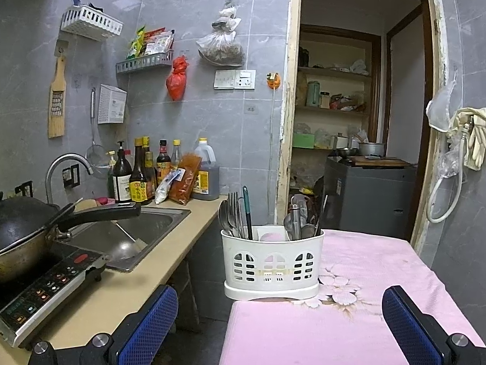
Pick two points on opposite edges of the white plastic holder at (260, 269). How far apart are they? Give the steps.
Real size ~ 17.7 cm
Opposite edges: (224, 263), (320, 261)
Size in the image = sqrt((320 - 224)**2 + (263 - 261)**2) = 96 px
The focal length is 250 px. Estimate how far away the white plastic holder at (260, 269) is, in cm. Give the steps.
Distance = focal length * real size / size in the image = 250 * 17.7 / 96 = 46.1 cm
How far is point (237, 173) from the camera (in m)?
1.038
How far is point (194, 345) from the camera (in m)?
1.133
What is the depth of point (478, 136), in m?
0.706
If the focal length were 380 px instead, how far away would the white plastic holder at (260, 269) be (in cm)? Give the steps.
Distance = focal length * real size / size in the image = 380 * 17.7 / 96 = 70.1 cm
